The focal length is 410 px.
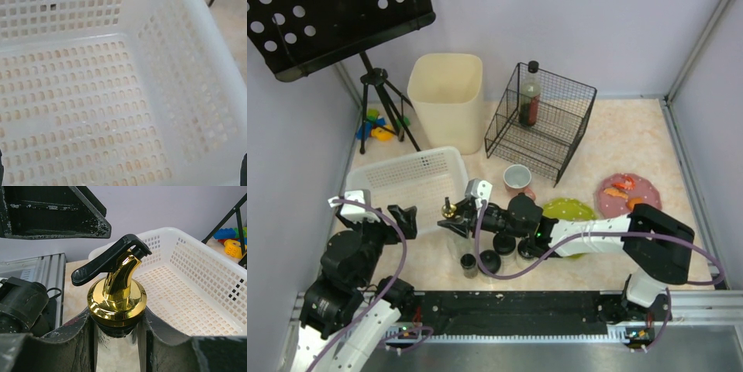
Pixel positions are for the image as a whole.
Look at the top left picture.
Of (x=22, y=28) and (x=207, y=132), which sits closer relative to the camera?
(x=207, y=132)

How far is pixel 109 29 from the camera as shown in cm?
47.8

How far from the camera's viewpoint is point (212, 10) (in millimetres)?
547

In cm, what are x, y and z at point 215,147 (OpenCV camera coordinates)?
(8.3, 4.9, 37.5)

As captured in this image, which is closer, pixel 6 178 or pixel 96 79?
pixel 6 178

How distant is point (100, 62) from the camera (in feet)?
1.519

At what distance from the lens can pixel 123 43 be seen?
0.482m

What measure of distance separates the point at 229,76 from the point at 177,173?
11.4cm

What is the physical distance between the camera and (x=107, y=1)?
0.449 metres

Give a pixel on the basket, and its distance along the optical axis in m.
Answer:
[22, 96], 0.423 m

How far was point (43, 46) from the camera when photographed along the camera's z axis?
455 mm

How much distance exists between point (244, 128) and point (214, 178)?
52 millimetres

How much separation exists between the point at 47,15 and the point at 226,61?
19.1 centimetres

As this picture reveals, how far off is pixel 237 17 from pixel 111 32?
181 mm

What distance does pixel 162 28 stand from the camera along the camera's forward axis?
0.432 m

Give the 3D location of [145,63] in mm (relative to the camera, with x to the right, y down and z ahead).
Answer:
(24, -32, 462)

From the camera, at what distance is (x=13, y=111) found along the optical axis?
1.355 feet

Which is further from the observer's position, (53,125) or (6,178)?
(53,125)
